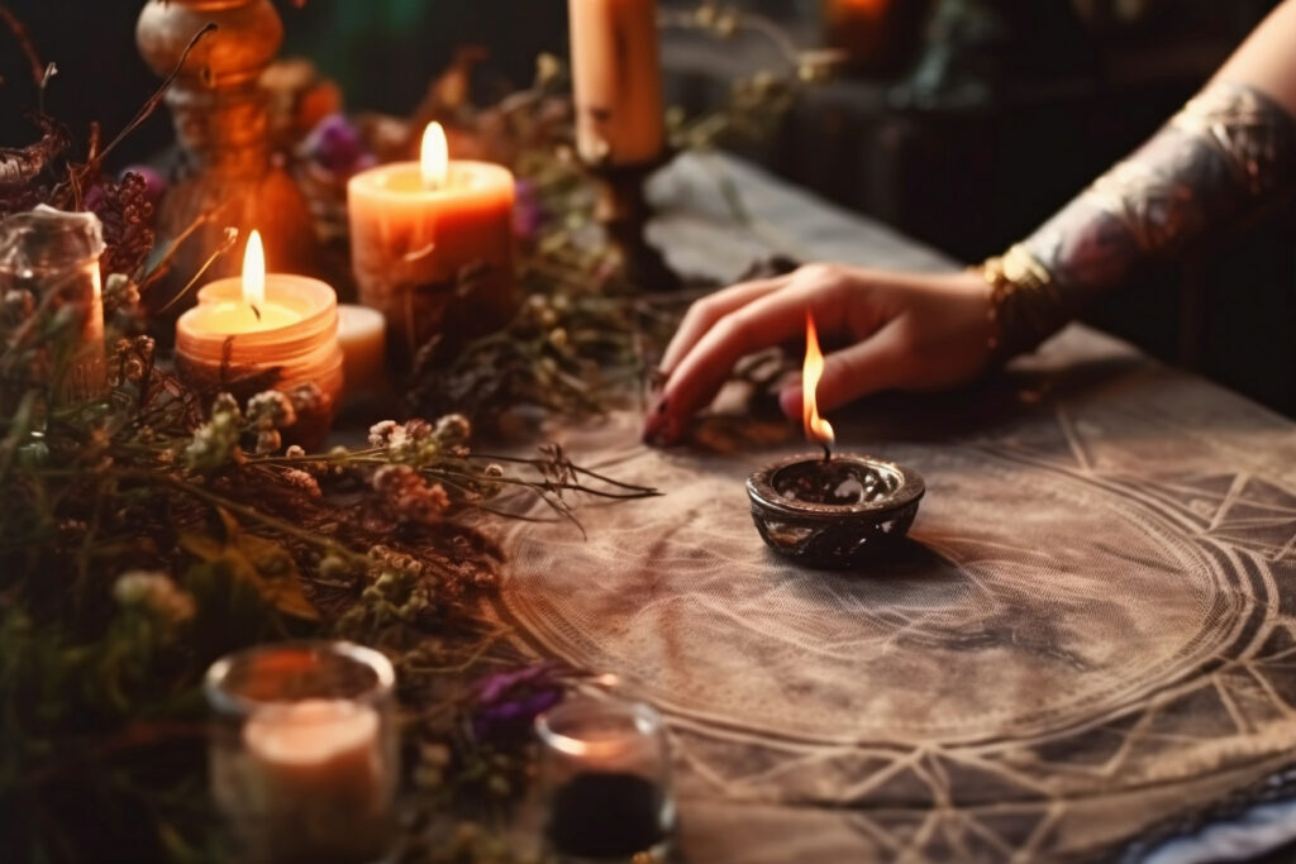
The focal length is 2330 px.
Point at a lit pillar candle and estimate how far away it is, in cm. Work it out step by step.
Position in the image: (433, 246)
Edge pixels: (428, 128), (446, 335)
Apparent size = sqrt((446 - 428)**2 + (335 - 128)**2) = 208 px
Physical size ~ 10.2 cm
Depth = focal length * physical size / apparent size = 2330 * 10.2 / 208 = 114.3 cm
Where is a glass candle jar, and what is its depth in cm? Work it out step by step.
Position in the image: (266, 347)
Edge pixels: (180, 316), (341, 375)
Apparent size = sqrt((341 - 180)**2 + (375 - 316)**2) = 171 px
Physical size ~ 7.5 cm
Depth = focal length * physical size / apparent size = 2330 * 7.5 / 171 = 102.2 cm
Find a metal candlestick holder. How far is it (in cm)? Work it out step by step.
Position in the image: (833, 507)
Edge pixels: (752, 510), (918, 504)
Apparent size = sqrt((918 - 752)**2 + (510 - 504)**2) = 166 px
Physical size ~ 6.7 cm
Depth = focal length * physical size / apparent size = 2330 * 6.7 / 166 = 94.0 cm
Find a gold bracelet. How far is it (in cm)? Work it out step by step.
Position in the image: (1020, 302)
Edge pixels: (1015, 246), (1025, 349)
Apparent size = sqrt((1025 - 1015)**2 + (349 - 246)**2) = 103 px
Physical size ~ 5.2 cm
Depth = focal length * physical size / apparent size = 2330 * 5.2 / 103 = 117.6 cm
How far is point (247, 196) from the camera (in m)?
1.15
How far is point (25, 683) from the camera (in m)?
0.79
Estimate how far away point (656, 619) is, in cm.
91.5
